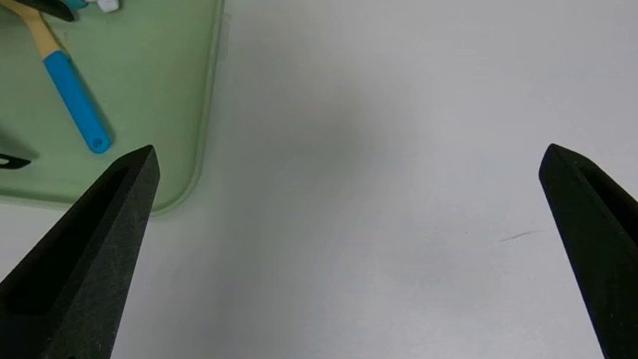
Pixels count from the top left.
Q1. Please report the distance between the lens and pixel (468, 118). Tell me briefly.
A1. Depth: 12.2 inches.

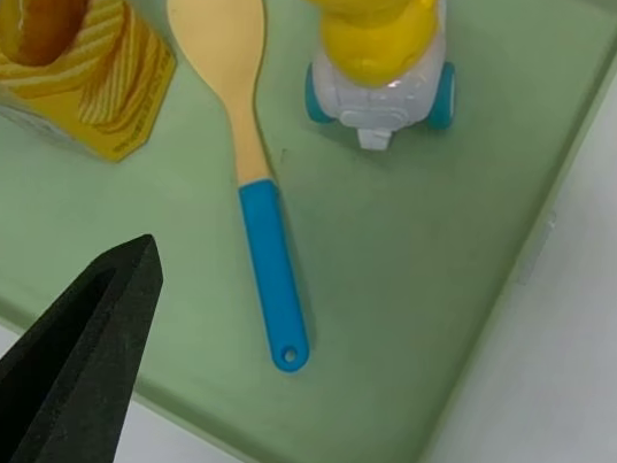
Q2. Please report the distance between the lens and pixel (384, 15). Tell me briefly.
A2. Depth: 9.7 inches.

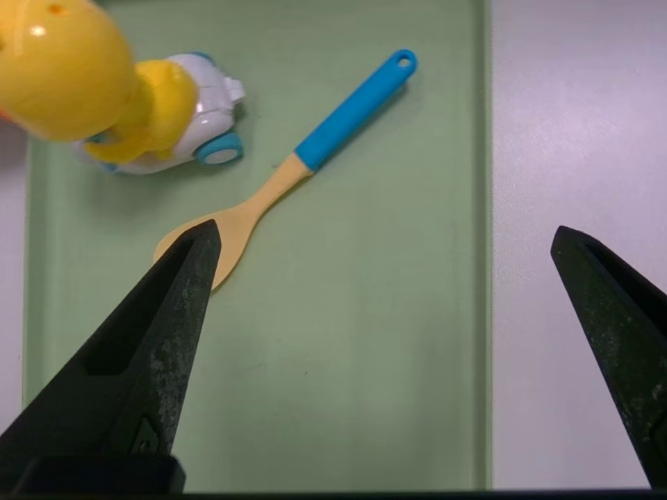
Q3. Please report the distance between the lens and pixel (73, 121). Tell me briefly.
A3. Depth: 6.8 inches.

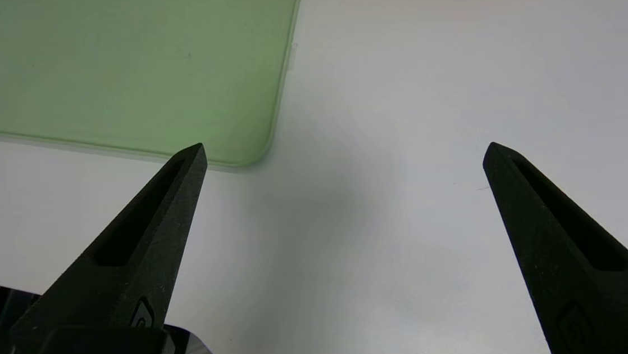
Q4. Please report the distance between the lens and pixel (85, 95). Tell me briefly.
A4. Depth: 15.0 inches.

